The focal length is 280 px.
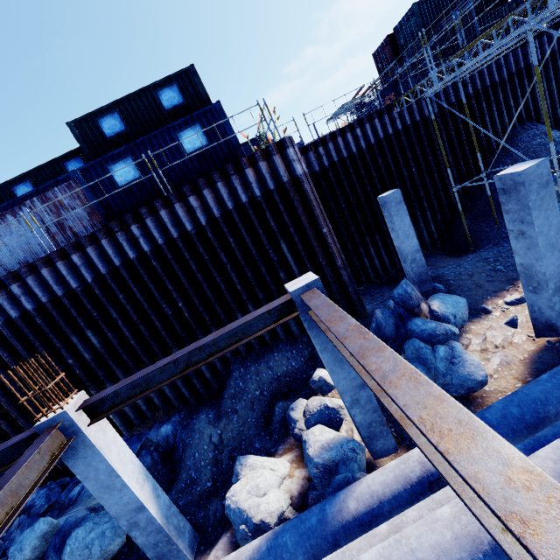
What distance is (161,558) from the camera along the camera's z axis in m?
5.77

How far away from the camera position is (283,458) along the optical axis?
716 centimetres

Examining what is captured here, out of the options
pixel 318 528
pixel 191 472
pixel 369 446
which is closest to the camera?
pixel 318 528

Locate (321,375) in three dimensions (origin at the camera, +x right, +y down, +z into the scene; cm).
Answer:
(121, 279, 816)

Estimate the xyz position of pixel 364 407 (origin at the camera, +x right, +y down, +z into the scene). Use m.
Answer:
(1.76, 2.65, 5.83)

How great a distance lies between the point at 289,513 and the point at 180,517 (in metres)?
2.47

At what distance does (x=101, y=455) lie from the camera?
5.12 metres

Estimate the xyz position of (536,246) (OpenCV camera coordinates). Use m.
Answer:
(5.31, -0.70, 5.79)

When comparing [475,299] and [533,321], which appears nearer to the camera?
[533,321]

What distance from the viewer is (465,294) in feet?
33.7

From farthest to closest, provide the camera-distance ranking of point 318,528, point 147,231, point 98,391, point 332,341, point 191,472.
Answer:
point 98,391 → point 147,231 → point 191,472 → point 318,528 → point 332,341

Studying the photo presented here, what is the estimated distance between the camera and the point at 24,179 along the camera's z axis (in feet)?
47.0

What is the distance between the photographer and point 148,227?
8.86 m

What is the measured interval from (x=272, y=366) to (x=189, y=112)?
1170 centimetres

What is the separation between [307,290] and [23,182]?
17.3m

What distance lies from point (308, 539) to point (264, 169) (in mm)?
9043

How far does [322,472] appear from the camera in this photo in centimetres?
587

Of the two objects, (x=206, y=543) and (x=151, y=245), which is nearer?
(x=206, y=543)

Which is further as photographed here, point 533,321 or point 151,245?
point 151,245

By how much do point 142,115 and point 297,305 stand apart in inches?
493

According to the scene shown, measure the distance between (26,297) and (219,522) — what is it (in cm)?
850

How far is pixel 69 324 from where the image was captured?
9.07 metres

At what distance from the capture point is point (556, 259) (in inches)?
231
